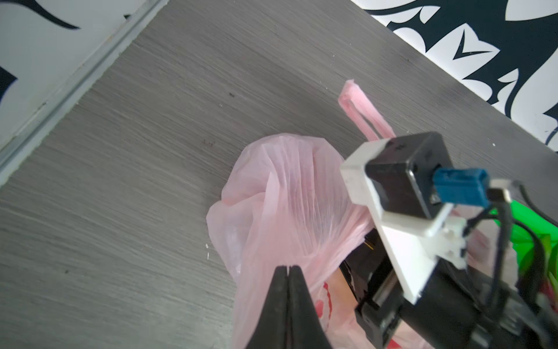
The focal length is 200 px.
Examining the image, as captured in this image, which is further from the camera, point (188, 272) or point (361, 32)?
point (361, 32)

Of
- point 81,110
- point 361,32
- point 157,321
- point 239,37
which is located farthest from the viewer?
point 361,32

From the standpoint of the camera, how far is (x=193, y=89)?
0.284 metres

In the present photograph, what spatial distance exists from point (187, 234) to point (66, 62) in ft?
0.949

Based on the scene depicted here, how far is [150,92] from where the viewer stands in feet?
0.872

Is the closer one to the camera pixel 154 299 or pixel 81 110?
pixel 154 299

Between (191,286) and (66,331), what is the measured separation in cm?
11.3

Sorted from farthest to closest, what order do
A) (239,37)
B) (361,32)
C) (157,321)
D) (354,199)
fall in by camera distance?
(361,32), (239,37), (157,321), (354,199)

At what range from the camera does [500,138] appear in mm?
479

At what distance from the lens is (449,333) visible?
0.377ft

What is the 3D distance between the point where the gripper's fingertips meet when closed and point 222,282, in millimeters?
185

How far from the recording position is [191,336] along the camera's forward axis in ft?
0.720

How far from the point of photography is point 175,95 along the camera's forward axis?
27.4 cm

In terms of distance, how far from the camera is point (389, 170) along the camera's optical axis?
3.59 inches

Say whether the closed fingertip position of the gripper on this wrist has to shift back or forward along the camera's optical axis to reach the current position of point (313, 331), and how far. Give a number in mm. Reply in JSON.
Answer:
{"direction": "back", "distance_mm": 35}

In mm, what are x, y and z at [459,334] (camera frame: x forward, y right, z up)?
(111, 99, -90)

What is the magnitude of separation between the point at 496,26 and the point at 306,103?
443 millimetres

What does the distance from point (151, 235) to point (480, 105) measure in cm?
72.7

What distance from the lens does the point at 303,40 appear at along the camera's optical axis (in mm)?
365

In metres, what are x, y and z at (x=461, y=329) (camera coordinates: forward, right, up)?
(0.112, 0.100, -0.087)

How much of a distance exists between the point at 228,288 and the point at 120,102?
0.262m

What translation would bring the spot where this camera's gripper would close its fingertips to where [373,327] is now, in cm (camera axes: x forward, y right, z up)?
(3.0, 5.6, -4.5)

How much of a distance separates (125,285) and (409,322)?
27.4 cm

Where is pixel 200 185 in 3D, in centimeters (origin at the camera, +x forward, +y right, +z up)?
(25.8, -11.3, -2.3)

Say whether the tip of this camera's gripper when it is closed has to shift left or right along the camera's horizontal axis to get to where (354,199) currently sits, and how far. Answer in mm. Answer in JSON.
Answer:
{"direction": "right", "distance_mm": 42}

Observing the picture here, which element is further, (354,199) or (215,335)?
(215,335)

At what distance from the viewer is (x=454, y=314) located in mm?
115
